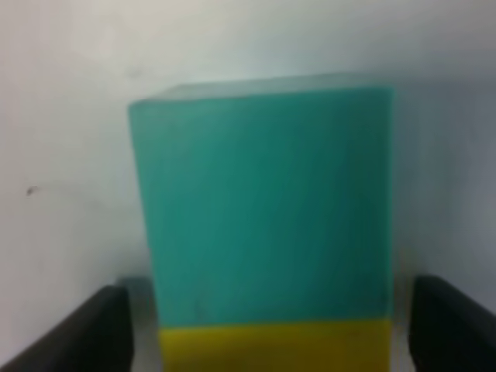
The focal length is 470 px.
**For alignment with the teal cube near (x=268, y=205), how should the TCP move across and up or down in its own frame?**
Shift it 0.0 centimetres to the right and 3.7 centimetres up.

**State the distance between the gripper fingertips and the loose yellow cube near (x=274, y=349).**
Looks like 2.4 centimetres.

